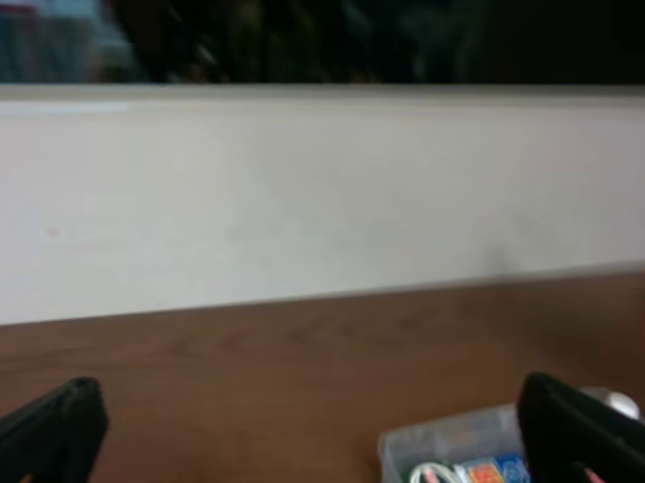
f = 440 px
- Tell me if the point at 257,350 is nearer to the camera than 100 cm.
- Yes.
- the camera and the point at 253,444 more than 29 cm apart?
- Yes.
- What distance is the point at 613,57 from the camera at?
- The point at 613,57 sits about 82.3 cm away.
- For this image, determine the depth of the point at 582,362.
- 73.5 cm from the camera.
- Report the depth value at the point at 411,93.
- The point at 411,93 sits about 70.7 cm away.
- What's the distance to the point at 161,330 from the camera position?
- 71.7 cm.
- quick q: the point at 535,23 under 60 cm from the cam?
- No.
